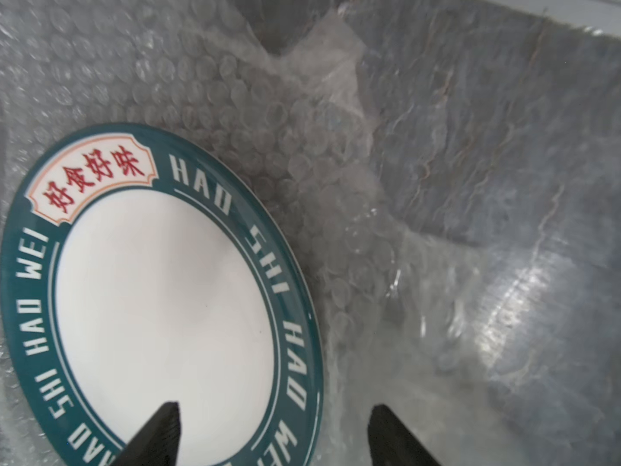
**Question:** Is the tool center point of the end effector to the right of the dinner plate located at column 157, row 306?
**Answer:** Yes

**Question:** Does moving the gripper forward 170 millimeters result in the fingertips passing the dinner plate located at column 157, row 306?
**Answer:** Yes

